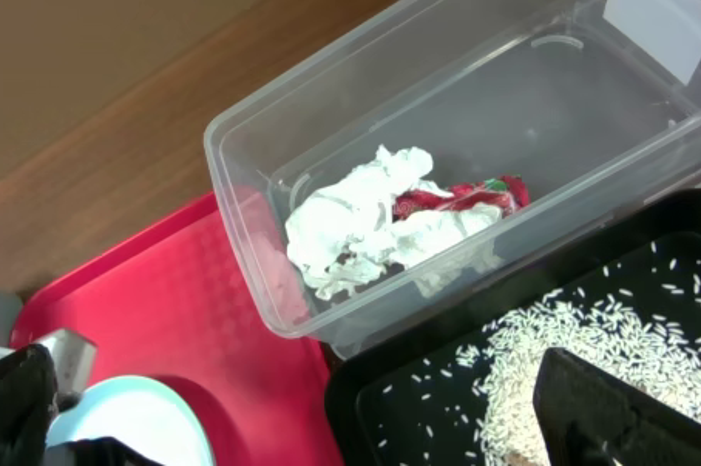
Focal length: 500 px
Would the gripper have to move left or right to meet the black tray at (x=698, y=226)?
Right, judging by the image.
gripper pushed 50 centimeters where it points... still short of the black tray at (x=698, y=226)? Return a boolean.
false
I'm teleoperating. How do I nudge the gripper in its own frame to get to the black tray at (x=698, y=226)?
It's 24.9 centimeters to the right, 7.8 centimeters down and 20.0 centimeters forward.
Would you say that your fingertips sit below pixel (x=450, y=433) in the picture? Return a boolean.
False.
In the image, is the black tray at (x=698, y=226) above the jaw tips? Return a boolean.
True.
